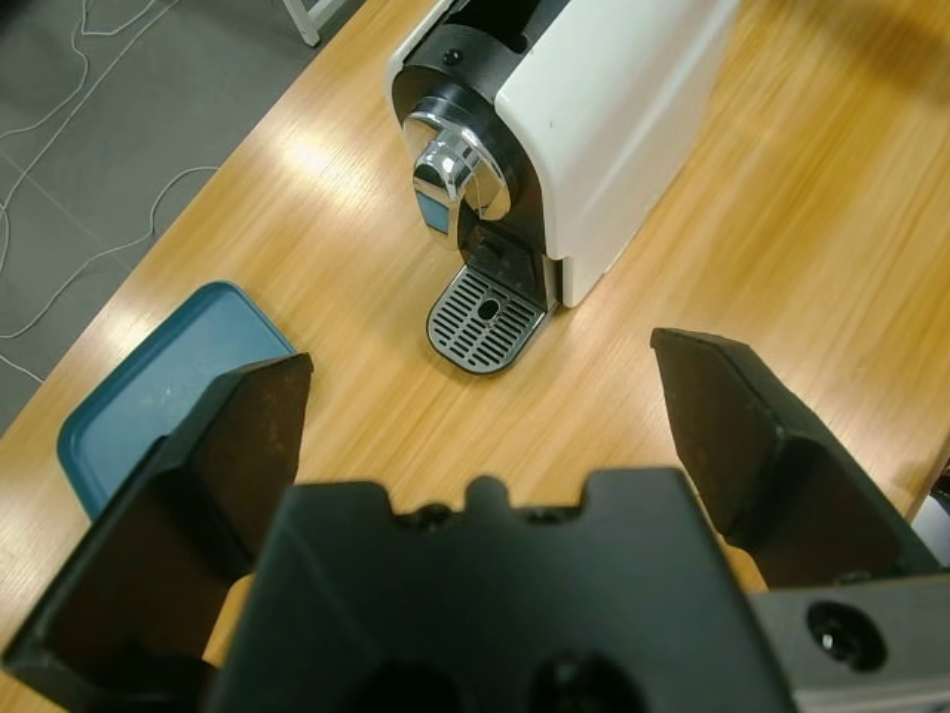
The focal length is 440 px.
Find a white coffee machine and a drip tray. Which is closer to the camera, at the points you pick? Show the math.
White coffee machine: pixel (549, 115), depth ≈ 18.6 cm
Drip tray: pixel (483, 326), depth ≈ 35.7 cm
Compare the depths: 18.6 < 35.7
Answer: white coffee machine
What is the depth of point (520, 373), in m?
0.366
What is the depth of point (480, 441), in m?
0.358
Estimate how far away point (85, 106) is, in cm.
171.5
